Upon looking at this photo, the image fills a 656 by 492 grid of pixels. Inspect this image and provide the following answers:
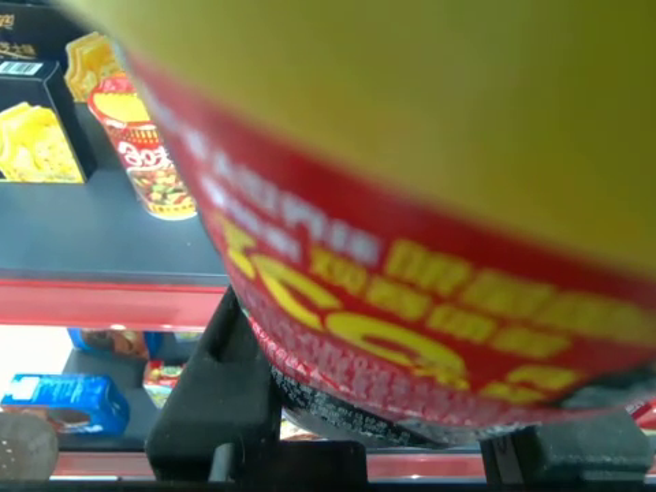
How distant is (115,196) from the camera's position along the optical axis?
40.8 cm

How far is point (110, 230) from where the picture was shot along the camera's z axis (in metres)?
0.38

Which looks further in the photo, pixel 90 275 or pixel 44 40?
pixel 44 40

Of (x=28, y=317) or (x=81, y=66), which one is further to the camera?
(x=81, y=66)

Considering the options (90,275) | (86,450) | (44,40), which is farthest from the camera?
(86,450)

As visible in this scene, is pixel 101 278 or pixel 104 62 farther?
pixel 104 62

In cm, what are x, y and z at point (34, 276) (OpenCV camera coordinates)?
(-22.4, 2.3, 34.8)

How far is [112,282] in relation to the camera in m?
0.35

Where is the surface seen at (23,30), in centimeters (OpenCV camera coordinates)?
(-29.3, -20.8, 44.0)

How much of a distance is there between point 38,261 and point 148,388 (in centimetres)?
31.8

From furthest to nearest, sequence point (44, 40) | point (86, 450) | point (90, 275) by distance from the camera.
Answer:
point (86, 450), point (44, 40), point (90, 275)

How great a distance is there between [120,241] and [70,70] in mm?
219

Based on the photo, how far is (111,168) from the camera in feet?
1.41

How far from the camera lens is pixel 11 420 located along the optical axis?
1.042 ft

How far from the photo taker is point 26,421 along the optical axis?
31.8 cm

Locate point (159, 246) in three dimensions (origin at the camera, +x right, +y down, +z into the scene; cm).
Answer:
(-13.8, 0.0, 37.4)

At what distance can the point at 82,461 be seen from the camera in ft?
2.00

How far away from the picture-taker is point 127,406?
64.4 centimetres

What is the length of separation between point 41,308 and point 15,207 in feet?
0.33

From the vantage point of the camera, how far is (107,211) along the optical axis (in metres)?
0.40

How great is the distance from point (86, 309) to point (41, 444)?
99 millimetres

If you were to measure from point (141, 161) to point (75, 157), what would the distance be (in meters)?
0.10

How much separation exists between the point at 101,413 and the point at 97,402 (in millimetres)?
22
